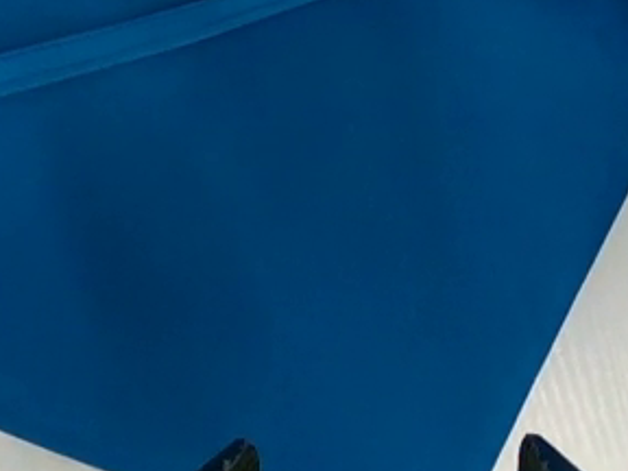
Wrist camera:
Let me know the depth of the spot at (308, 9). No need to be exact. 22 cm
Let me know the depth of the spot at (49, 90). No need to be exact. 21 cm
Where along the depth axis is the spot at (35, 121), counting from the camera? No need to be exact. 20 cm
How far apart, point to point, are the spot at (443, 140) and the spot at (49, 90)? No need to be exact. 10 cm
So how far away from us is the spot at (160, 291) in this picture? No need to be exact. 22 cm
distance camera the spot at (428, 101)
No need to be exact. 23 cm
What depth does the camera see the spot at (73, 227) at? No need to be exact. 21 cm
